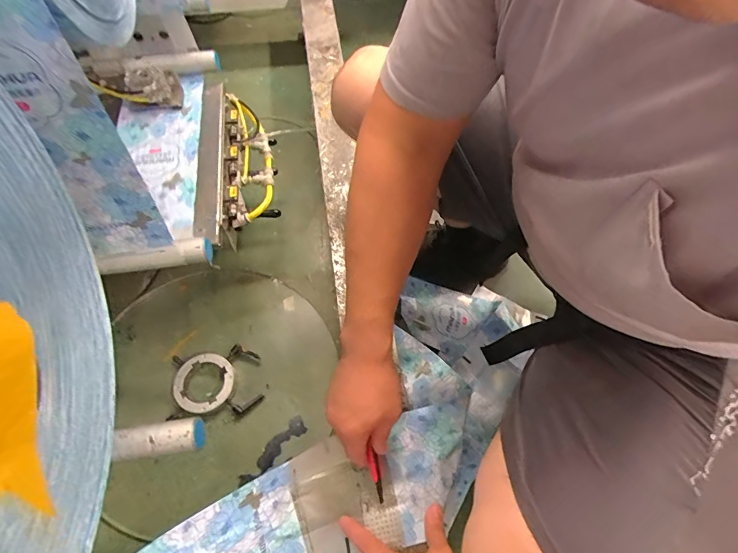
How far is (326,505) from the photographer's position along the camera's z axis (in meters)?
0.50

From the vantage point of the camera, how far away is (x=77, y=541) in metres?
0.32

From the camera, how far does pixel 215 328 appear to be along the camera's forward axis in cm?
79.5

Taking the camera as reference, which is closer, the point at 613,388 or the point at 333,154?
the point at 613,388

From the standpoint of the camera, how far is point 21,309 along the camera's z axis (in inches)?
11.46

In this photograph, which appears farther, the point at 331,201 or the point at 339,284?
the point at 331,201

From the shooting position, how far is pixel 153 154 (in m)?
0.72

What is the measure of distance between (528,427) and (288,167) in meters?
0.79

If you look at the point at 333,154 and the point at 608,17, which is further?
the point at 333,154

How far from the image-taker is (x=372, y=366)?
1.440 feet

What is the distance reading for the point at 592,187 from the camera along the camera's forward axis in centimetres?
26.9

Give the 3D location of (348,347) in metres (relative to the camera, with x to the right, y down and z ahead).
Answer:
(-0.023, 0.080, 0.452)

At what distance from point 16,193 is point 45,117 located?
0.17 m

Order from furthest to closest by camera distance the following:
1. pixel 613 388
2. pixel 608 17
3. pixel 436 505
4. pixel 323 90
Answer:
pixel 323 90, pixel 436 505, pixel 613 388, pixel 608 17

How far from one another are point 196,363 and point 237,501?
14.62 inches

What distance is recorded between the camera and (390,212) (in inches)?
16.15

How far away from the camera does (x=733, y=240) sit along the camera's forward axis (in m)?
0.19

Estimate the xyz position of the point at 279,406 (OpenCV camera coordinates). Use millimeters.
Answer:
(-164, 239, 734)

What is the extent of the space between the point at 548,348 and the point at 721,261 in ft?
1.05

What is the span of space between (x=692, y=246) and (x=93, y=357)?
46.5 cm

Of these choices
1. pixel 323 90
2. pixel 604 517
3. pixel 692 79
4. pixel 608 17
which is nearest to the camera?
pixel 692 79

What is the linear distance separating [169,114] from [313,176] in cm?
34.2

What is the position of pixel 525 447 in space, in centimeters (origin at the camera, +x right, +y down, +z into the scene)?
(16.6, 18.2, 42.2)
